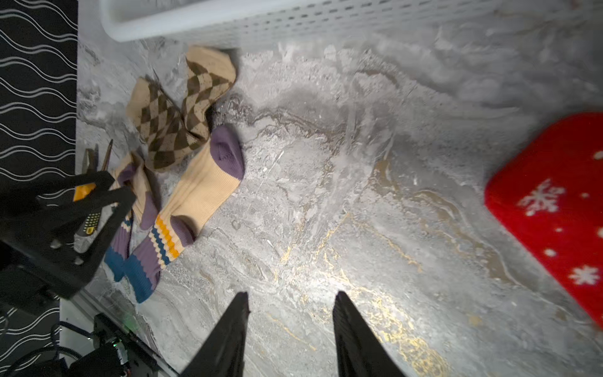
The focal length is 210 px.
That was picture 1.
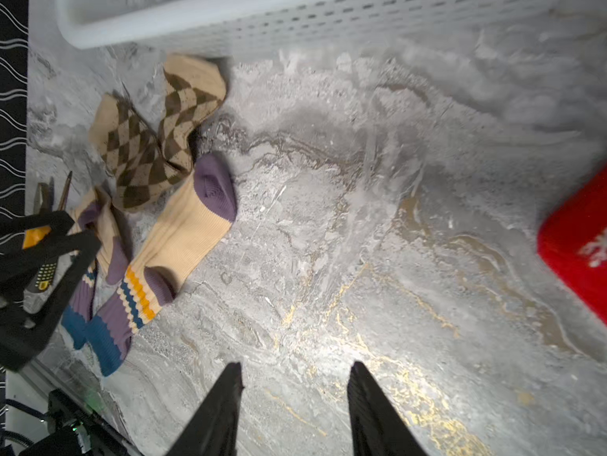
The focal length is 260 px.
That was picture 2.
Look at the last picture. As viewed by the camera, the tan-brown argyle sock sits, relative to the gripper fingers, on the left.
